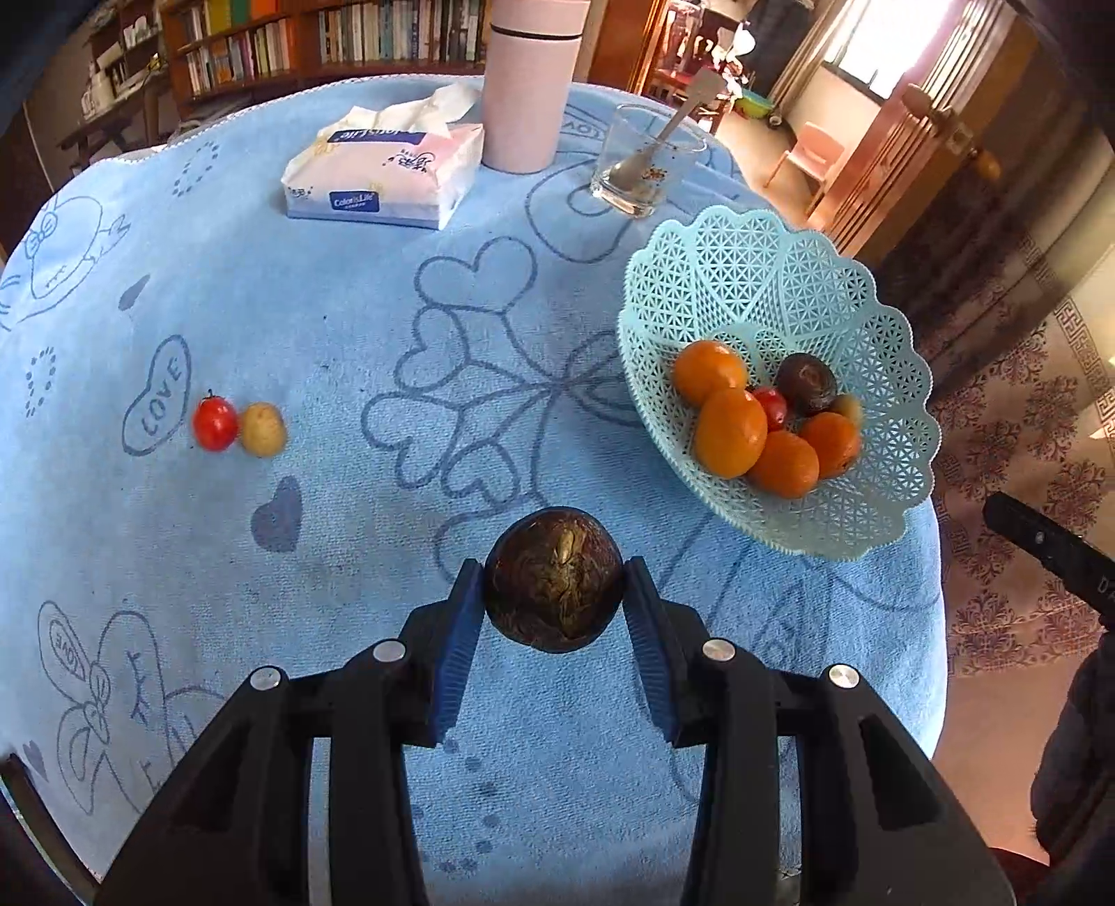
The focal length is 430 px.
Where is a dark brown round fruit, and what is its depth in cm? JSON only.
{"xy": [555, 579], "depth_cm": 10.4}
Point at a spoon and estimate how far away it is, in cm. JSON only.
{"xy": [639, 164], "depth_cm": 24.1}
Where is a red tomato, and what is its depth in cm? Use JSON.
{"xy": [214, 424], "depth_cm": 16.2}
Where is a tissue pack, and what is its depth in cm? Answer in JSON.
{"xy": [384, 175], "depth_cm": 20.4}
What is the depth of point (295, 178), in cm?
20.1
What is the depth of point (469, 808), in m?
0.138
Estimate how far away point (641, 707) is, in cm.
17.1
